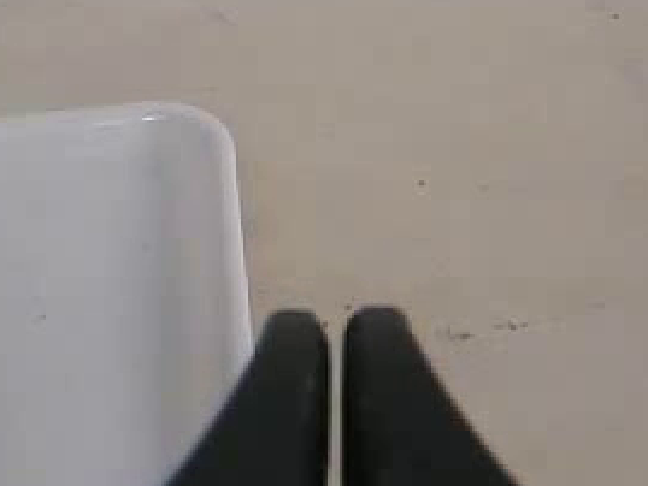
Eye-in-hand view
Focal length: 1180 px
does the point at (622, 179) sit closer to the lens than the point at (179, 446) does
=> No
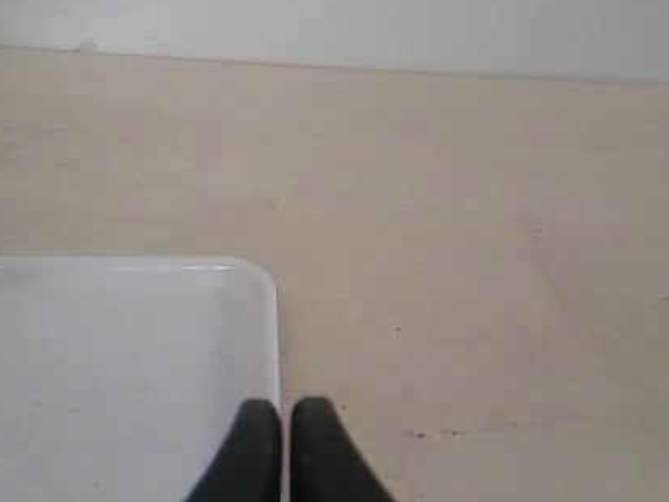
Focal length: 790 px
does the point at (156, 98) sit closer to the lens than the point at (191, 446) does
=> No
